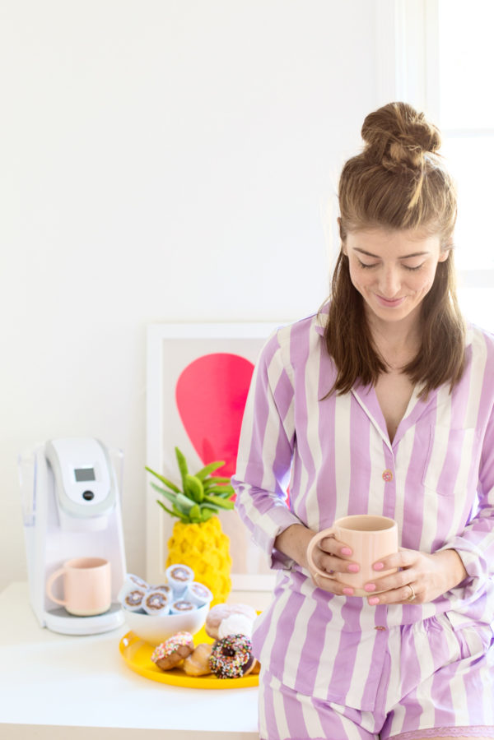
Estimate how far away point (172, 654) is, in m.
1.324
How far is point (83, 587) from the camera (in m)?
1.494
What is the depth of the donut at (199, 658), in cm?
131.4
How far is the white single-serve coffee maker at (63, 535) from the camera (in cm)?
152.7
